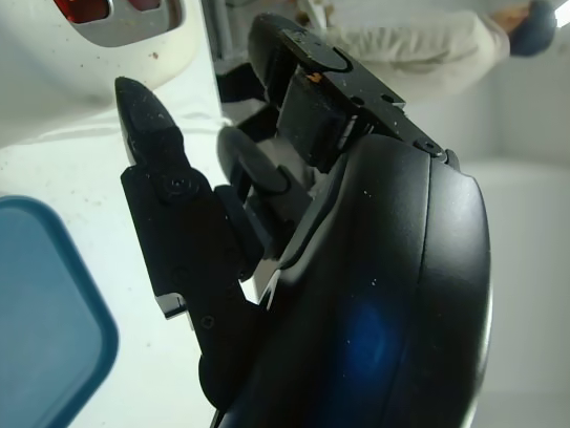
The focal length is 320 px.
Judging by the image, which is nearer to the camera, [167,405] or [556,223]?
[167,405]

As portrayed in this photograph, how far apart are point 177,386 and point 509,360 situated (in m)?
3.463

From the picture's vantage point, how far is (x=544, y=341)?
2.790m

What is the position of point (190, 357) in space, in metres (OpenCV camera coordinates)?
(-0.118, 0.179, 0.392)

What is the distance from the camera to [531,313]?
2.782m

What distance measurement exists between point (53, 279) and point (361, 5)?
13.043ft

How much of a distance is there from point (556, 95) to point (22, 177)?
3.639 metres

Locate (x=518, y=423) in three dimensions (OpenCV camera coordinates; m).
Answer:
(1.950, 1.754, 2.738)

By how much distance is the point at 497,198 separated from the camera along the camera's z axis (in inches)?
107.56

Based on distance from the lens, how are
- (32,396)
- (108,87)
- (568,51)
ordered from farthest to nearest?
(568,51) → (32,396) → (108,87)

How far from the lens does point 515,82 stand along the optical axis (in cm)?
292.9

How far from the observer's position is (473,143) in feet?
10.531

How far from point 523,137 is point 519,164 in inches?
15.00

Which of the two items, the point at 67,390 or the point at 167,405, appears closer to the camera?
the point at 67,390

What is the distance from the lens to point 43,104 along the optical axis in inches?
3.78

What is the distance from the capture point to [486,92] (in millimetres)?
3085

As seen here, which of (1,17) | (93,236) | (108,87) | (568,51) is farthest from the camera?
(568,51)

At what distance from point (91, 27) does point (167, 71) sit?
3.5cm

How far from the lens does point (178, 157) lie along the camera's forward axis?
0.271ft

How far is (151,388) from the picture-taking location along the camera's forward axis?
32.2cm

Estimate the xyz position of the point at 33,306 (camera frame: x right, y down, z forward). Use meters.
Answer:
(-0.181, 0.067, 0.216)

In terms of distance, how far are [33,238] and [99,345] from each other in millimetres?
107
